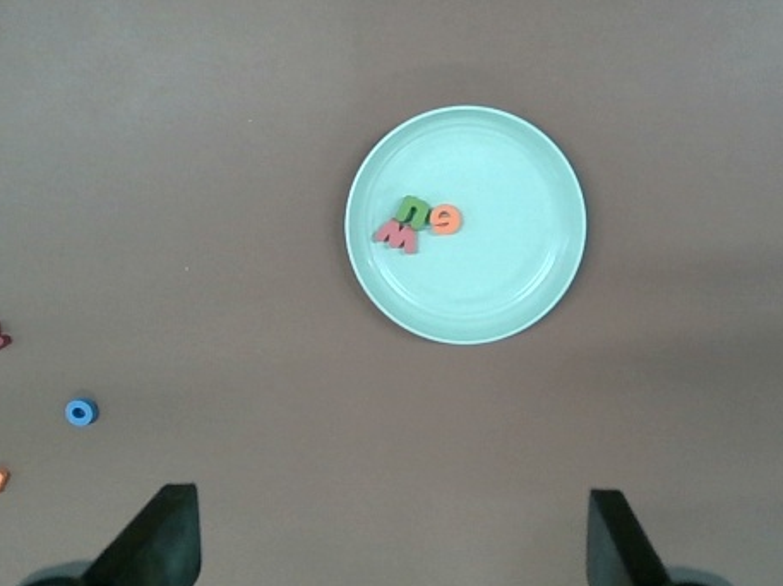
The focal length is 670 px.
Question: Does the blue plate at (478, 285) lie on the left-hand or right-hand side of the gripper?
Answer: Right, judging by the image.

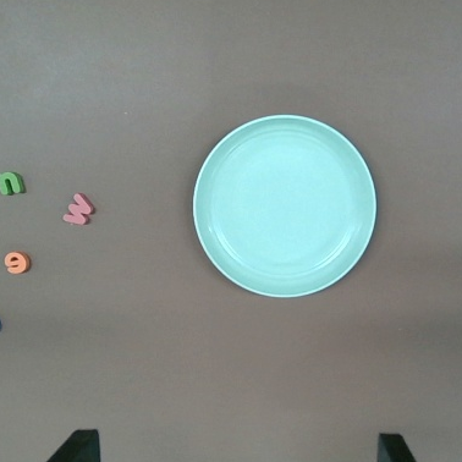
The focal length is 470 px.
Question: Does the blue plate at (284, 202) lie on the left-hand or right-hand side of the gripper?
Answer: Right, judging by the image.

